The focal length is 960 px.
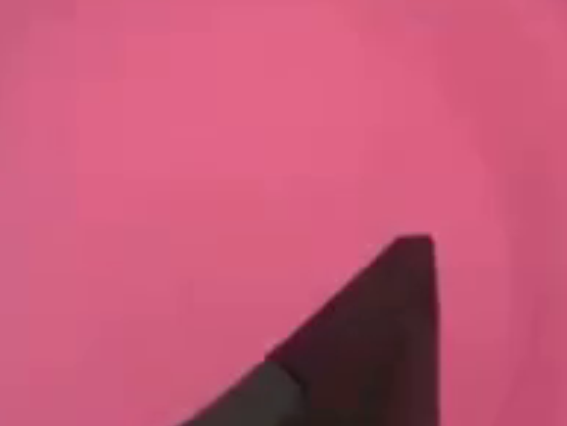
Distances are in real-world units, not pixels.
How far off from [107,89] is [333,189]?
52 millimetres

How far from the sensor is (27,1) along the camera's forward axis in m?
0.206

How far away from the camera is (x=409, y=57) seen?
185 mm

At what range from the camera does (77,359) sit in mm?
191

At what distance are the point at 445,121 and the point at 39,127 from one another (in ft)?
0.270

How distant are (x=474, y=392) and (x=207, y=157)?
7.0 centimetres

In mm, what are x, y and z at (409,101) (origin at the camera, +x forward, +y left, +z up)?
(184, -25, 22)

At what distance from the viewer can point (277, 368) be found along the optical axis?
3.00 inches

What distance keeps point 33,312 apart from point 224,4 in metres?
0.071

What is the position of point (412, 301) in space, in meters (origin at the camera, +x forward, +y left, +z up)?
(0.088, -0.012, -0.008)

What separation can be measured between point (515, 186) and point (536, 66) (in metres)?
0.023

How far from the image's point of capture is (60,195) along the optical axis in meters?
0.200

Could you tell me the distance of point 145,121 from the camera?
0.199 metres

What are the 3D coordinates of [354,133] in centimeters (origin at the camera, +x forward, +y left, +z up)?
(18.7, -1.4, 1.5)

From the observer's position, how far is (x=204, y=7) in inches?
7.87

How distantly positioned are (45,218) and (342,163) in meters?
0.060

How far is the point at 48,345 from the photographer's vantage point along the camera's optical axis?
0.193m

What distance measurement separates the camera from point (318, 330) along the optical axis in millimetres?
82
